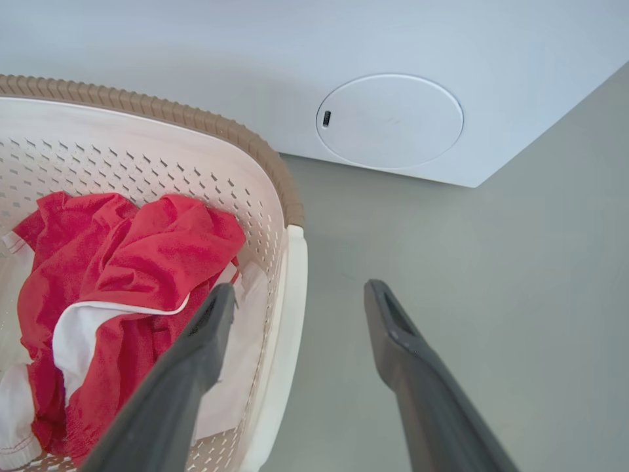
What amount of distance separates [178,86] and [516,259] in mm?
350

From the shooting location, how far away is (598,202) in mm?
350

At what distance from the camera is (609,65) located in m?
0.204

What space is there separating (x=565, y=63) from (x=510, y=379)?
0.247m

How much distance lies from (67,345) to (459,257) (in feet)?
1.050

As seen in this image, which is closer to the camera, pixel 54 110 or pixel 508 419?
pixel 54 110

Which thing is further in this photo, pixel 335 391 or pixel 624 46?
pixel 335 391

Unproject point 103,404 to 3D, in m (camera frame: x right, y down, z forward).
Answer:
(-0.120, 0.096, 0.167)

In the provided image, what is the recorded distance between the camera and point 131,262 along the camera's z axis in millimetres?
193

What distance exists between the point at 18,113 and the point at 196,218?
0.134 m

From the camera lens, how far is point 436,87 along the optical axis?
0.242 metres

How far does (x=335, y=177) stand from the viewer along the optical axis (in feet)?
1.109

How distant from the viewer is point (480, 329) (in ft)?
0.982

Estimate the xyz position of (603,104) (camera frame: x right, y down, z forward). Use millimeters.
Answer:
(332, -151, 390)

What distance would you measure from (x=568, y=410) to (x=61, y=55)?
0.527 metres

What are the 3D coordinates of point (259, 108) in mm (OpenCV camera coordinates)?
(-49, -112, 289)

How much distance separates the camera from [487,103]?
0.251 m

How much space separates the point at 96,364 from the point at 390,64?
26.3 centimetres

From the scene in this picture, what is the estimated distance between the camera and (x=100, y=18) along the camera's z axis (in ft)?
0.715

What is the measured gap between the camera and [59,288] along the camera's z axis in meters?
0.237

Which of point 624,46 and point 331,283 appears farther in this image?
point 331,283
